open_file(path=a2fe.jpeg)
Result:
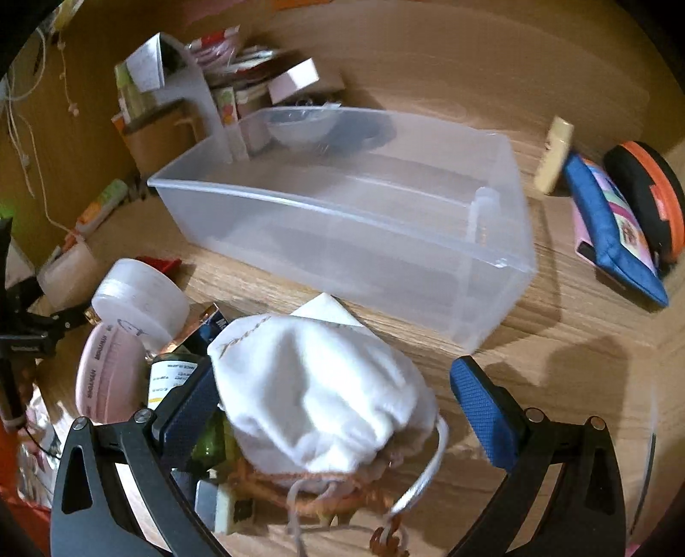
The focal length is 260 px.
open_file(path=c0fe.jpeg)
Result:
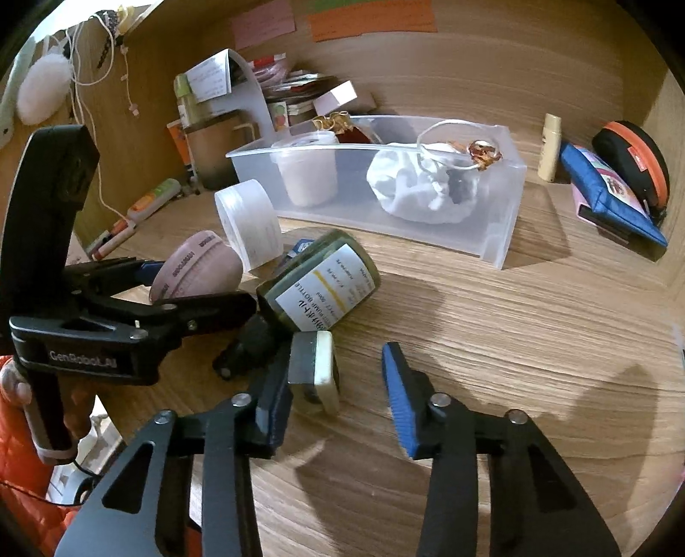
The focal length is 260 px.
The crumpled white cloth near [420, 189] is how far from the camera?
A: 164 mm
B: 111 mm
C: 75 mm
A

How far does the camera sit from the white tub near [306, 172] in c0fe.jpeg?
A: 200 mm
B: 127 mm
A

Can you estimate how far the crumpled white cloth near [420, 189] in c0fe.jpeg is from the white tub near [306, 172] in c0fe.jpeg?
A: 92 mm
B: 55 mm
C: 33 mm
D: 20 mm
A

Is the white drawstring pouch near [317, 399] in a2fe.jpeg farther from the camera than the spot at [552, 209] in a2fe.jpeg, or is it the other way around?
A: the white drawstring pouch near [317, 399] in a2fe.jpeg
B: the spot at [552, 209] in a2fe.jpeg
B

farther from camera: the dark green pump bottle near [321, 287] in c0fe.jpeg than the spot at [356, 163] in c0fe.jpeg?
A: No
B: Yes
A

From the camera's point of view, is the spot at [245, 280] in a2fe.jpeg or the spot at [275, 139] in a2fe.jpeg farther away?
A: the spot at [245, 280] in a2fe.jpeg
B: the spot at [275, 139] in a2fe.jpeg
B

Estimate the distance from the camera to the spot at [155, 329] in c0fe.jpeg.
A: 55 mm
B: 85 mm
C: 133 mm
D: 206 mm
B

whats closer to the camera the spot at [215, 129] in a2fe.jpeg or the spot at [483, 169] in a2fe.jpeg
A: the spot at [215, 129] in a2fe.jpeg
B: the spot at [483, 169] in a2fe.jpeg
B

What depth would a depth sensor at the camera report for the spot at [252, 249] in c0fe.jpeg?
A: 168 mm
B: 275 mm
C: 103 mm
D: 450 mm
A

